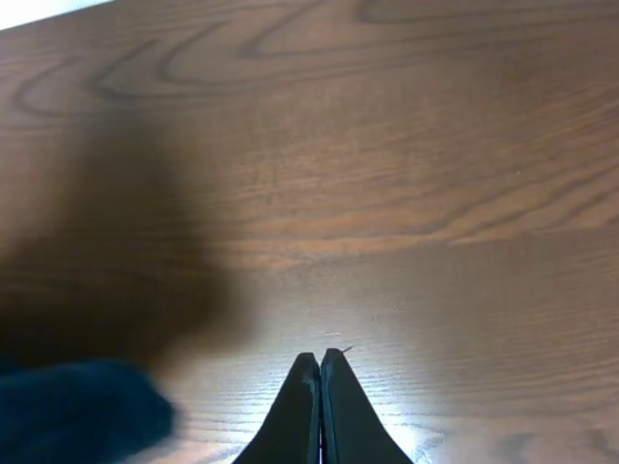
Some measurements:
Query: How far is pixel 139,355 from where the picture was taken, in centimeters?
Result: 46.9
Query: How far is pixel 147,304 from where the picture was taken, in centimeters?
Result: 47.3
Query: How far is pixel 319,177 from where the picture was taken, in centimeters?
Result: 44.4
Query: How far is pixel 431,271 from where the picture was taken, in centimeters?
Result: 41.1
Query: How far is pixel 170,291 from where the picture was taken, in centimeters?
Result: 46.8
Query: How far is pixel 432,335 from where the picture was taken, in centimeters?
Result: 40.6
